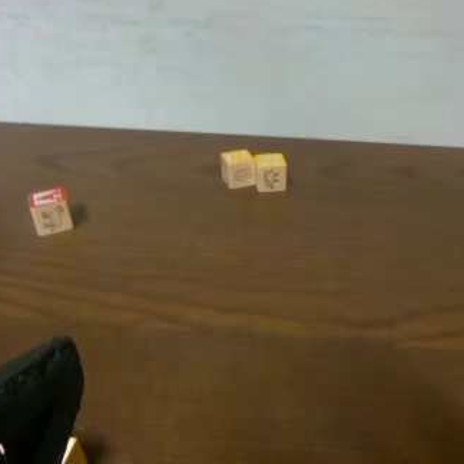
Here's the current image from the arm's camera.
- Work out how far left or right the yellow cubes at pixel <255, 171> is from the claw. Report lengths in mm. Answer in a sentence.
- The side-to-side move that centers the gripper on the yellow cubes at pixel <255, 171> is 49 millimetres left.
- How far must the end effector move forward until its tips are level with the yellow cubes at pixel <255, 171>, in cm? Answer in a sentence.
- Along where the gripper points, the separation between its tips and the yellow cubes at pixel <255, 171> is 37.4 centimetres.
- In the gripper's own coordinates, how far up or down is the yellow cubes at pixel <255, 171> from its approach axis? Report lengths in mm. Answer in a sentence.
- In gripper coordinates, the vertical correction needed to align with the yellow cubes at pixel <255, 171> is 95 millimetres down.
